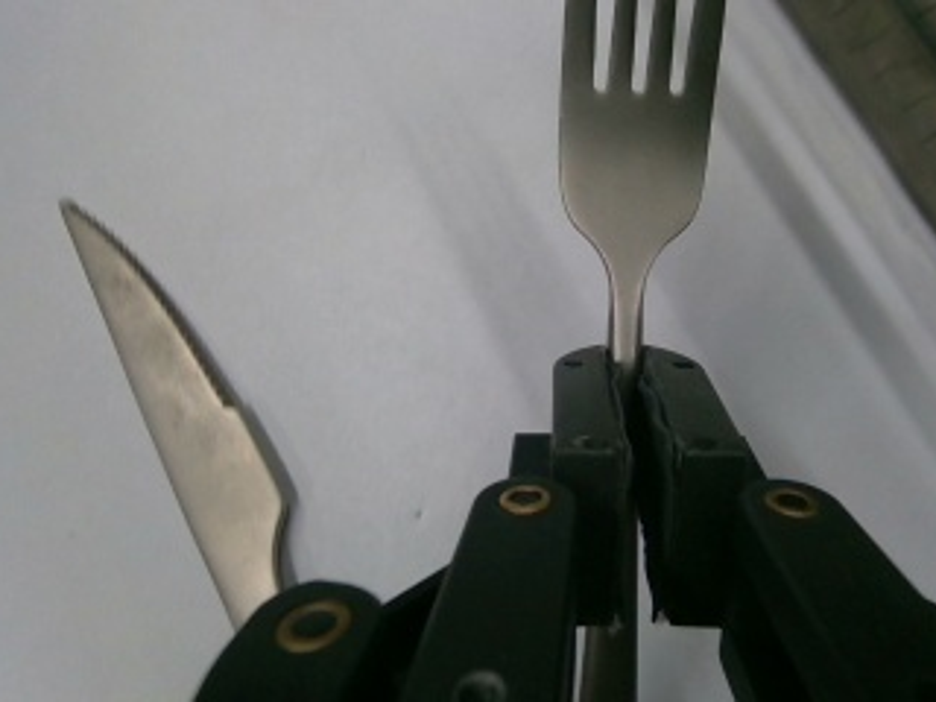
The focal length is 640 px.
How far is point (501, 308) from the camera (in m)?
0.151
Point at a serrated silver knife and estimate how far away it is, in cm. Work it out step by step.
Pixel: (212, 446)
Edges: (145, 417), (223, 383)
Size in the image = √((223 − 145)² + (417 − 383)²) = 85 px
Real size ≈ 2.0 cm
Depth = focal length × real size ÷ size in the image = 640 × 2.0 ÷ 85 = 15.1 cm
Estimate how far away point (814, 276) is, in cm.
15.2
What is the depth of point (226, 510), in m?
0.142
